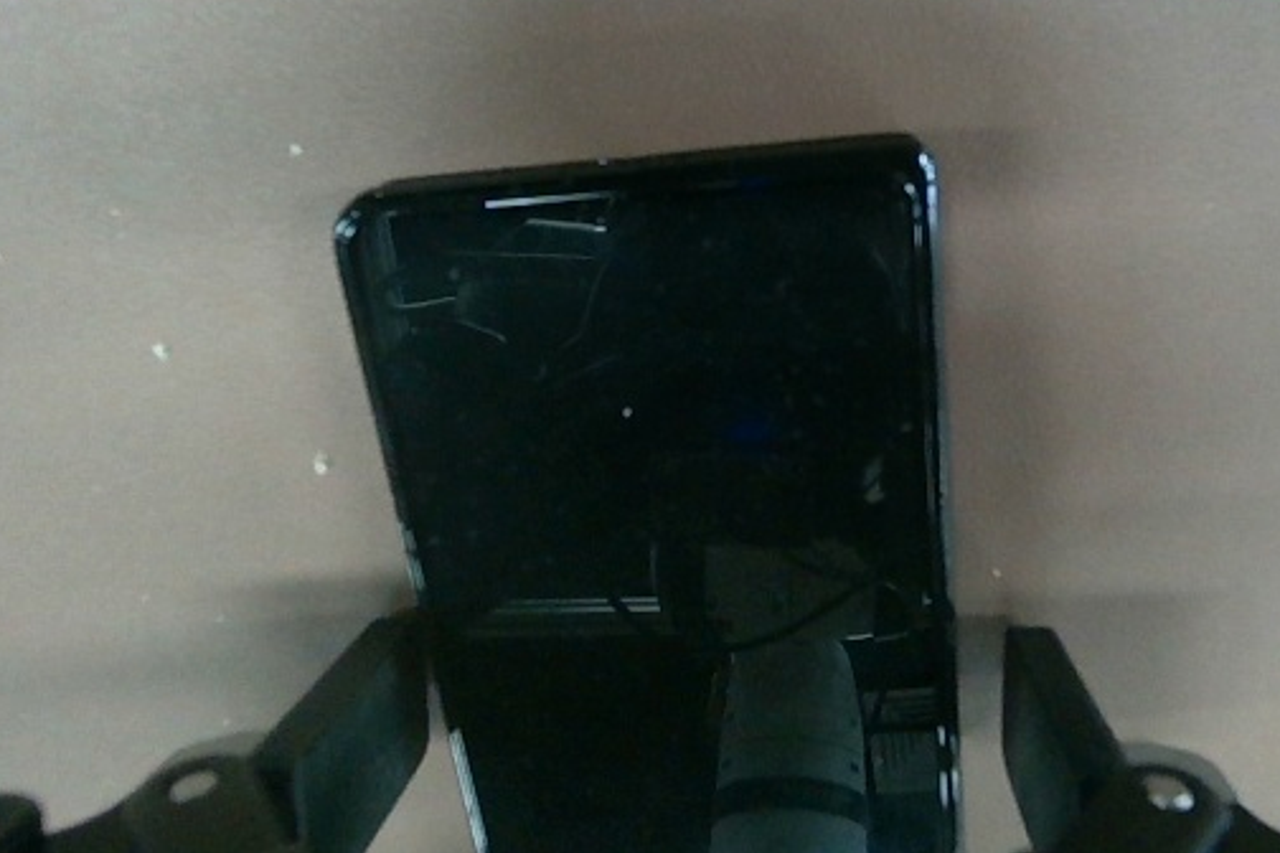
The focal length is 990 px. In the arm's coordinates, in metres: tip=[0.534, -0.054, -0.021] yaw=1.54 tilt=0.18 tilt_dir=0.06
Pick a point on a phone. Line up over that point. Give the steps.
Phone: pixel (656, 374)
Spot straight below the gripper: (723, 648)
Offset right in the image ≈ -0.006 m
Offset up in the image ≈ 0.061 m
Image right, in the arm's axes = (cos(yaw), sin(yaw)) = (cos(1.54), sin(1.54)) = (0.031, 1.000)
Image up, in the arm's axes = (-sin(yaw), cos(yaw)) = (-1.000, 0.031)
Move = offset right × image right + offset up × image up = -0.006 × (0.031, 1.000) + 0.061 × (-1.000, 0.031) = (-0.061, -0.004) m
Goal = tip + move = (0.534, -0.054) + (-0.061, -0.004) = (0.473, -0.058) m
Length of the move = √((-0.061)² + (-0.004)²) = 0.061 m
Lined up to begin with (within 0.02 m)? 0.061 ≥ 0.02, so no
